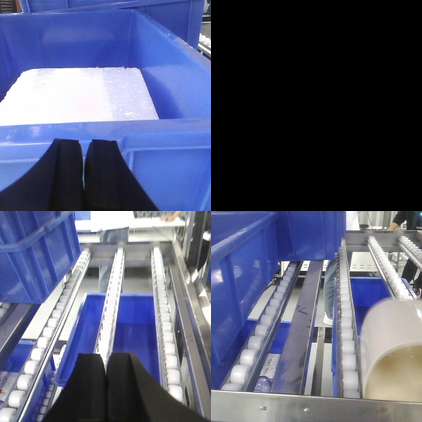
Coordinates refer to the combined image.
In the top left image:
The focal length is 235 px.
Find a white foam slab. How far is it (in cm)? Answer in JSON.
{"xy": [74, 95], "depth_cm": 39.2}
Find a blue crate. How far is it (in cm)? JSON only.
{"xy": [74, 43], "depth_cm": 58.8}
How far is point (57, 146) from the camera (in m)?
0.11
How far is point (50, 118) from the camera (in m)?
0.34
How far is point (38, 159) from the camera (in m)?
0.16
